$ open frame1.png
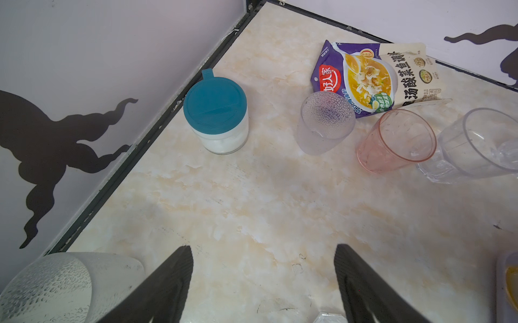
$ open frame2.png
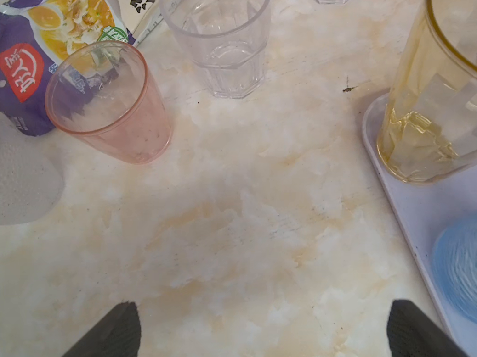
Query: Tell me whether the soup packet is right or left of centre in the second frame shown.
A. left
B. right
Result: A
